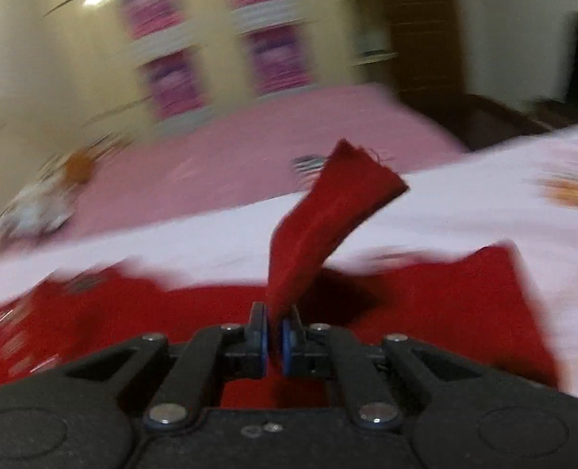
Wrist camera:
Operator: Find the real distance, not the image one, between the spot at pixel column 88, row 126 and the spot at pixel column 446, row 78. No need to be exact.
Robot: 3.1 m.
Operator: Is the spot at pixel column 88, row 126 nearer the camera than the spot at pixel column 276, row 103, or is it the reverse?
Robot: The spot at pixel column 276, row 103.
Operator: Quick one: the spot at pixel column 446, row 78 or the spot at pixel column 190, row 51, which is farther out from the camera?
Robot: The spot at pixel column 446, row 78.
